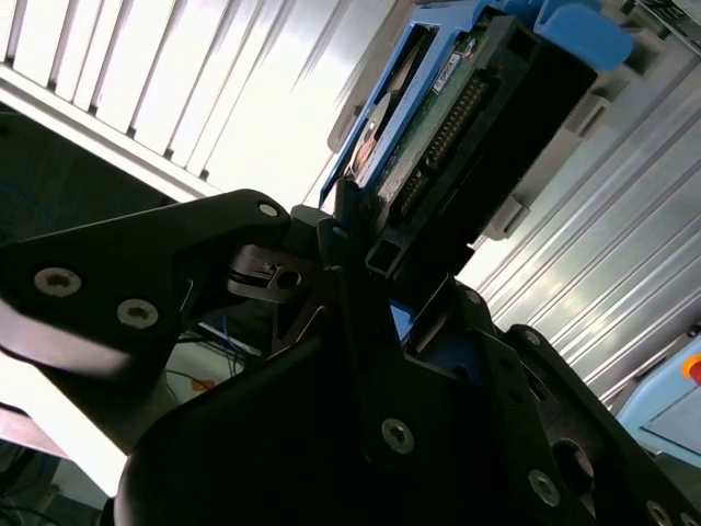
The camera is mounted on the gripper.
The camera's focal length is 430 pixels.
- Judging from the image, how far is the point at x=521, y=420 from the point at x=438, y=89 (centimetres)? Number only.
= 9.2
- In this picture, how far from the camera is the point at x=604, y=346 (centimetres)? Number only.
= 51.3
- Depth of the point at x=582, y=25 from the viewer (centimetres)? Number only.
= 9.3
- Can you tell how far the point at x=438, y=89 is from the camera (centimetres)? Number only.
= 12.6
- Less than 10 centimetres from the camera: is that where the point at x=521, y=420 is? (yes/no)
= Yes.
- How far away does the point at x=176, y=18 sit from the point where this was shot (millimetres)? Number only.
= 372
